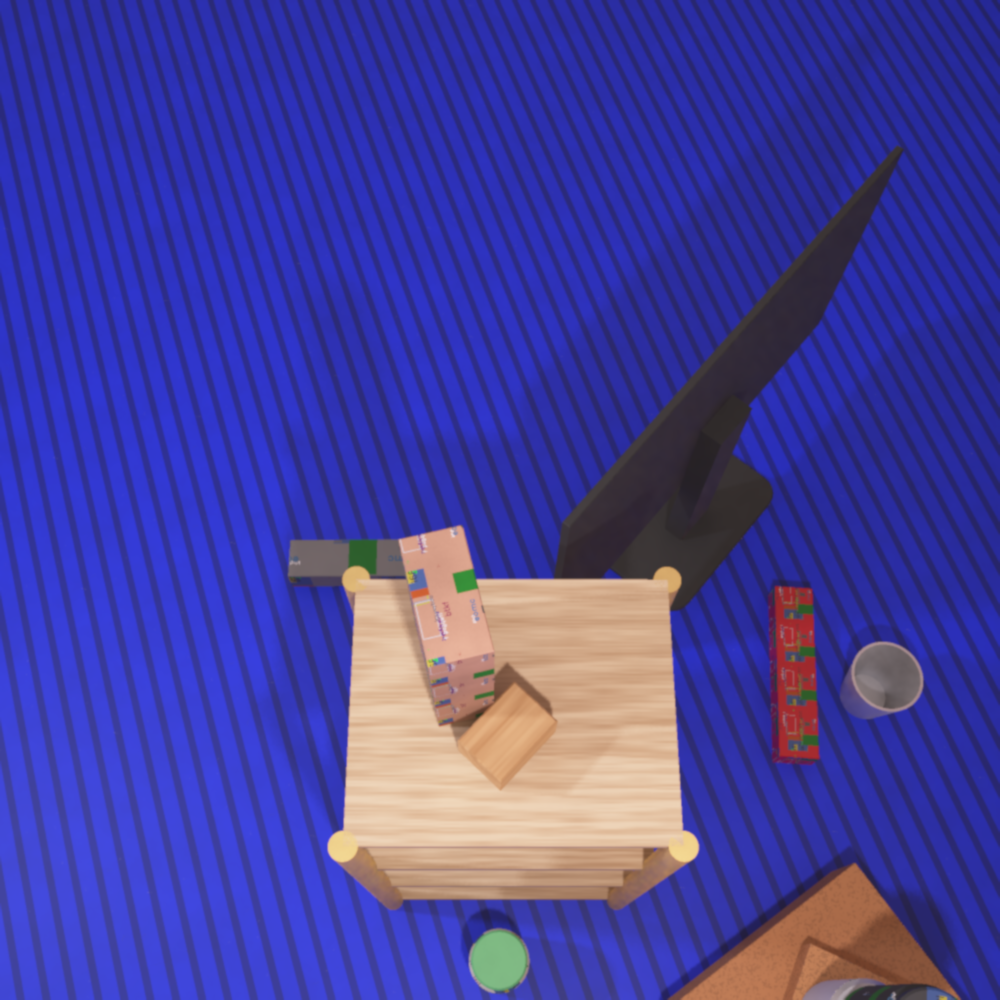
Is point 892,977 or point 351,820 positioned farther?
point 892,977

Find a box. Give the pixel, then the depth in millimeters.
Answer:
(450,623), 728 millimeters

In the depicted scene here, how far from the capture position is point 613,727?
87.5 centimetres

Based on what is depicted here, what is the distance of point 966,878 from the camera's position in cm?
129.8

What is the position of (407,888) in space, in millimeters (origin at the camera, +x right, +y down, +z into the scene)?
(-101, 423, 1279)

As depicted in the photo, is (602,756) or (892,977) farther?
(892,977)

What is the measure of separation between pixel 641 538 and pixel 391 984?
1.911 ft

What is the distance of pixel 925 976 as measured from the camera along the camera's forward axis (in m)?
1.172

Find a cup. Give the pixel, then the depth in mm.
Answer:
(881, 681), 1375 mm

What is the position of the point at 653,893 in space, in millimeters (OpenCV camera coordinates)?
(168, 431, 1289)

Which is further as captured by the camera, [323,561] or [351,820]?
[323,561]

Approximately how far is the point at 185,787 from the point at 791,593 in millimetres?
734

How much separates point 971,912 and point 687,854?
0.618 metres

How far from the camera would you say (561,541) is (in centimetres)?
101.3

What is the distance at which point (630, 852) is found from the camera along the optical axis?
3.255ft

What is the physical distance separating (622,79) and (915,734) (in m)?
1.015

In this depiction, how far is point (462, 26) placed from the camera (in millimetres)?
1776

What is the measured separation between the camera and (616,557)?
1286 millimetres

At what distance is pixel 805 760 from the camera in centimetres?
132.4
